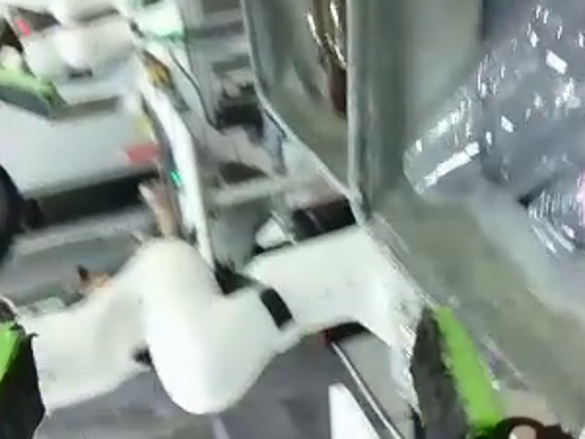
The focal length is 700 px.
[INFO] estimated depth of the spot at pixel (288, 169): 257.2 cm.
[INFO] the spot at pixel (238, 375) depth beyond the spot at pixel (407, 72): 34.1 cm.
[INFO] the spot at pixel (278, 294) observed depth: 87.2 cm.
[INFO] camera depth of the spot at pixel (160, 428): 438.2 cm.
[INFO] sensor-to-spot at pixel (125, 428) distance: 433.5 cm.
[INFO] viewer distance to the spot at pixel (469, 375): 11.8 cm.
